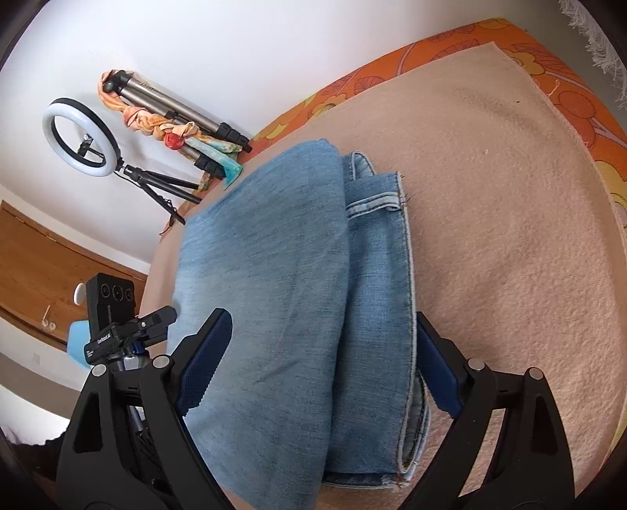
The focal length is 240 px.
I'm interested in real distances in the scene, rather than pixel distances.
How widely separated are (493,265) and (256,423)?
0.497 feet

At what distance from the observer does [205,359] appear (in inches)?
3.16

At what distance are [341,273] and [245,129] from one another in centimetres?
38.9

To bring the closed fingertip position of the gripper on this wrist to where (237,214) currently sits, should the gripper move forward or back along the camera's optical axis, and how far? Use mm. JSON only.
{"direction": "forward", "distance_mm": 70}

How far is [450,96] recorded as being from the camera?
0.139 m

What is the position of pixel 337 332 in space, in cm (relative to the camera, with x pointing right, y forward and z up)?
(1.1, 11.1, -4.2)

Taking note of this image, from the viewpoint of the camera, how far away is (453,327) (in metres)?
0.096

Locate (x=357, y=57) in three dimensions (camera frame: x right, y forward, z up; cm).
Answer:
(5.9, 24.8, 25.5)

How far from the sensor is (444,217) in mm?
119

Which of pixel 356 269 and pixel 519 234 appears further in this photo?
pixel 356 269

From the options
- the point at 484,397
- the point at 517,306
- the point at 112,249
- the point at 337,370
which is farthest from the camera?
the point at 112,249

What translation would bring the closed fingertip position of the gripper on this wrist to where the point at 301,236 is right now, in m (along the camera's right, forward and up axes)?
(-0.009, 0.015, 0.043)

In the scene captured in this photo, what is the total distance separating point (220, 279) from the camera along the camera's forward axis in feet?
0.624

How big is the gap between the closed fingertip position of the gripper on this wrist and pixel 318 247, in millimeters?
36

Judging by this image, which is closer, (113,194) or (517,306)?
(517,306)

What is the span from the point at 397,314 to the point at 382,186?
0.250 ft

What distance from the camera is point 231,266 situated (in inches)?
7.35

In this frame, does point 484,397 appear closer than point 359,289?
Yes

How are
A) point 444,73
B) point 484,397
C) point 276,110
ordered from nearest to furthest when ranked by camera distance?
point 484,397 < point 444,73 < point 276,110

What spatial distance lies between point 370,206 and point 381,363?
8.5 cm

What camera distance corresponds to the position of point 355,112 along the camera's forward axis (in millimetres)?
215

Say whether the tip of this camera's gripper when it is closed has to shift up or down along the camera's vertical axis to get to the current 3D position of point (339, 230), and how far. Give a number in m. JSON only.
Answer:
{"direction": "up", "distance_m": 0.045}

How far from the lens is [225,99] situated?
335 mm

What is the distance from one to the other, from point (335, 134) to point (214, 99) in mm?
264

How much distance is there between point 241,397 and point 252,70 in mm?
396

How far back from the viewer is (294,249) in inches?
5.71

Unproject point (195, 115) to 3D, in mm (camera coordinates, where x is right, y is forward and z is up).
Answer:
(-197, 319, 217)
